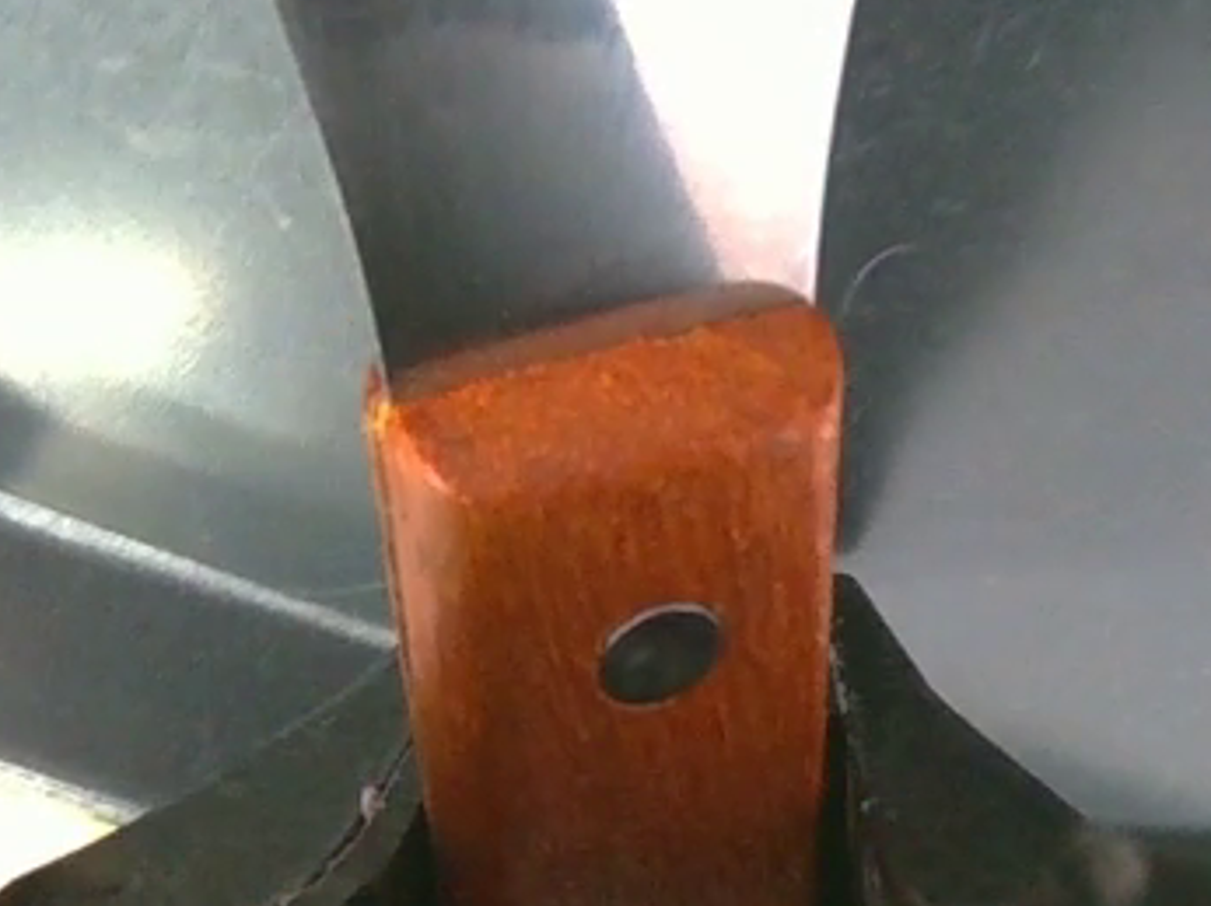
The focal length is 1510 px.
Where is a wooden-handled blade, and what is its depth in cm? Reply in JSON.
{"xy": [610, 453], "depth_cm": 7.6}
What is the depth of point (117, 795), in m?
0.159
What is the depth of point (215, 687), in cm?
16.5
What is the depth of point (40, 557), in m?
0.163
